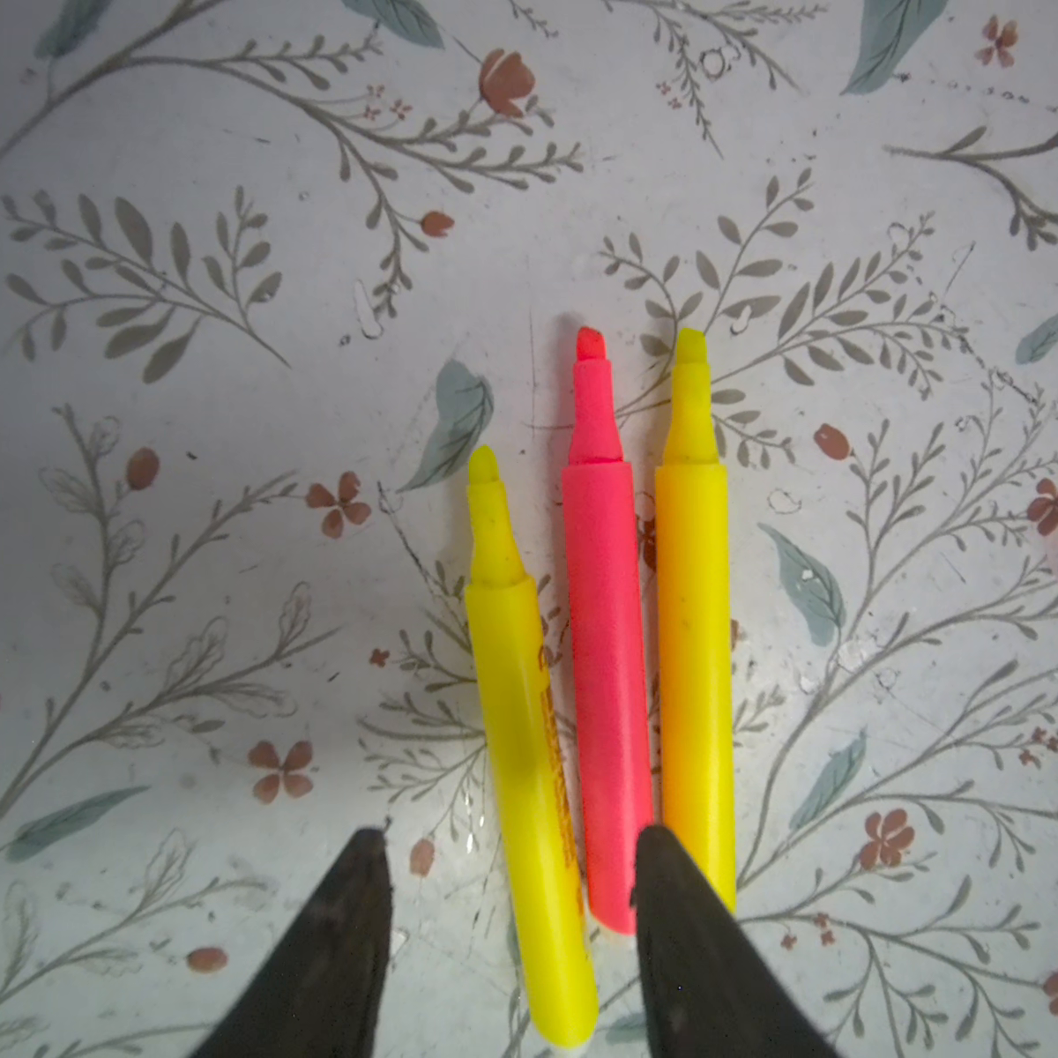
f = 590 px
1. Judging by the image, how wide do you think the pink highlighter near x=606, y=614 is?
0.6 inches
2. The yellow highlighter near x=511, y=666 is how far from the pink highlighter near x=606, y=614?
0.9 inches
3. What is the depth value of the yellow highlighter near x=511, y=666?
4.7 inches
